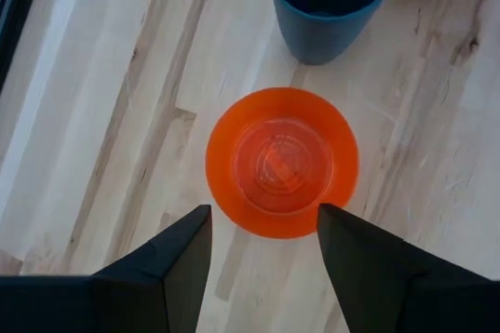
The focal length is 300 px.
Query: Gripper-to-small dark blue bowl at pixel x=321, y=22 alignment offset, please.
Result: 4.3 centimeters to the right and 7.7 centimeters up in the gripper's frame.
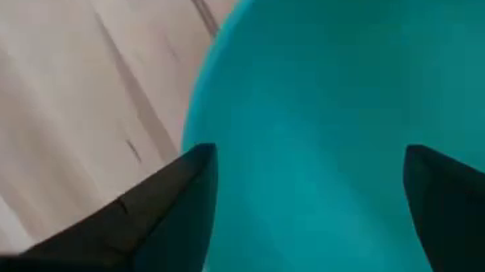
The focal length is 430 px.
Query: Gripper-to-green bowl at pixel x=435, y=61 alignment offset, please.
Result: 5.9 centimeters to the right and 0.4 centimeters up in the gripper's frame.
